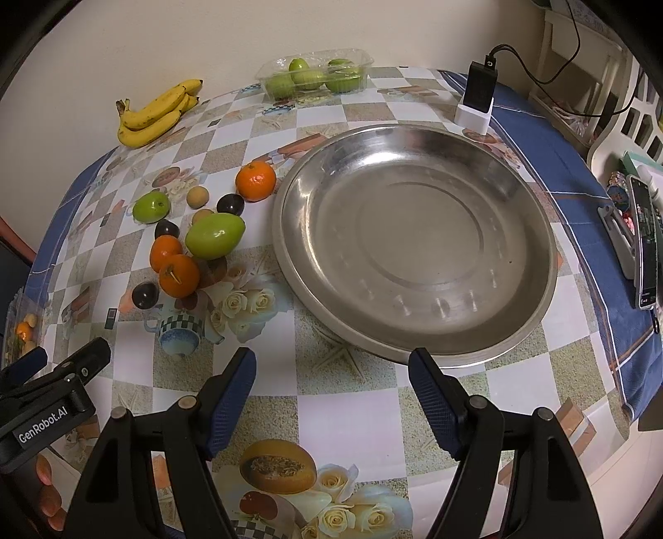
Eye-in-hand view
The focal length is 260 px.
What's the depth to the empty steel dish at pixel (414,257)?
7.6 inches
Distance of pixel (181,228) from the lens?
9.4 inches
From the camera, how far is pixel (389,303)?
7.1 inches
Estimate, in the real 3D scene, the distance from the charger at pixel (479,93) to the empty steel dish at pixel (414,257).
10.3 inches
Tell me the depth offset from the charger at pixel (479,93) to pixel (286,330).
-1.5 inches
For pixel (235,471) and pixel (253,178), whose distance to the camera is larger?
Pixel (253,178)
